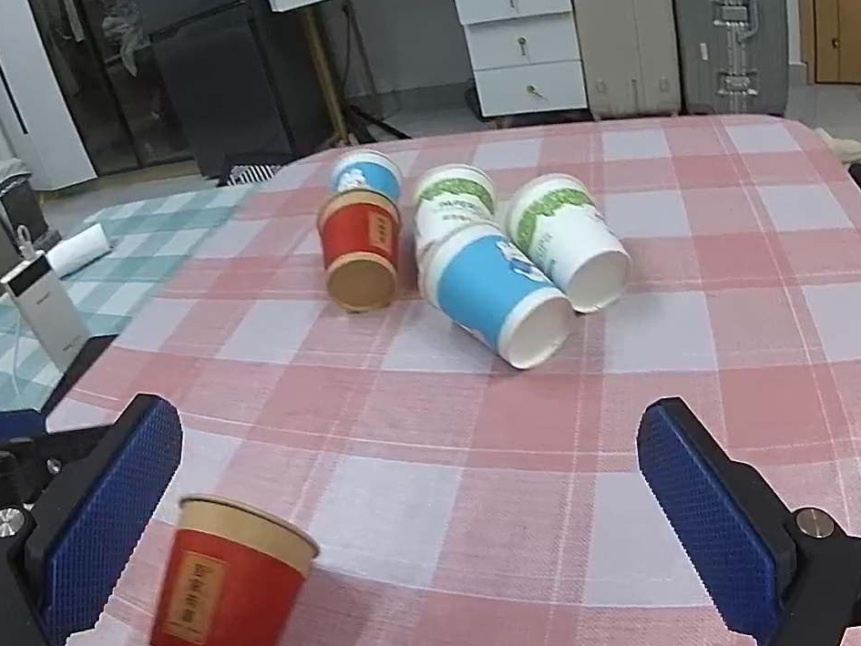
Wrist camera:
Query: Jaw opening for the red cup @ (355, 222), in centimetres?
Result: 6.1cm.
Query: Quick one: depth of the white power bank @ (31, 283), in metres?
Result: 0.609m.
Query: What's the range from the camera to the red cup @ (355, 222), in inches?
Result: 17.8in.
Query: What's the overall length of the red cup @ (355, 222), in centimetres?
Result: 10.5cm.
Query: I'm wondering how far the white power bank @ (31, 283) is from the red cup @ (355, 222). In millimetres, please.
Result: 477mm.
